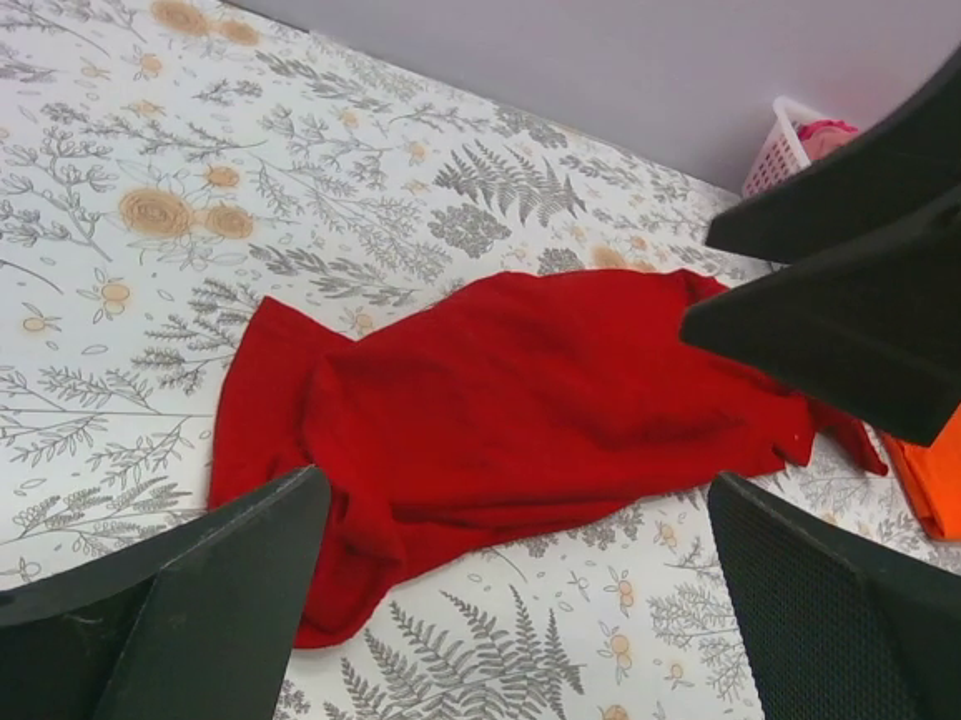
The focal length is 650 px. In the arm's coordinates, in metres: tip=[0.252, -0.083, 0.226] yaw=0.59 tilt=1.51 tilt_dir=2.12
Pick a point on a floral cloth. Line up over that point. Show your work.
Floral cloth: at (208, 158)
Going straight down, the gripper lands at: (297, 677)
Error right in the image ≈ -0.123 m
Error up in the image ≈ 0.311 m
Image right, in the arm's axes = (cos(yaw), sin(yaw)) = (cos(0.59), sin(0.59)) = (0.831, 0.556)
Image up, in the arm's axes = (-sin(yaw), cos(yaw)) = (-0.556, 0.831)
Move = error right × image right + error up × image up = -0.123 × (0.831, 0.556) + 0.311 × (-0.556, 0.831) = (-0.275, 0.190) m
New position = tip + move = (0.252, -0.083) + (-0.275, 0.190) = (-0.023, 0.107) m
Distance to move = √((-0.275)² + 0.190²) = 0.334 m
Lined up before the move (within 0.02 m)? 0.334 ≥ 0.02, so no
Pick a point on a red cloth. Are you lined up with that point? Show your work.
Red cloth: at (529, 406)
Going straight down, the gripper lands at: (297, 677)
Error right in the image ≈ 0.110 m
Error up in the image ≈ 0.178 m
Image right, in the arm's axes = (cos(yaw), sin(yaw)) = (cos(0.59), sin(0.59)) = (0.831, 0.556)
Image up, in the arm's axes = (-sin(yaw), cos(yaw)) = (-0.556, 0.831)
Move = error right × image right + error up × image up = 0.110 × (0.831, 0.556) + 0.178 × (-0.556, 0.831) = (-0.008, 0.209) m
New position = tip + move = (0.252, -0.083) + (-0.008, 0.209) = (0.244, 0.126) m
Distance to move = √((-0.008)² + 0.209²) = 0.209 m
Lined up (within 0.02 m)? 0.209 ≥ 0.02, so no
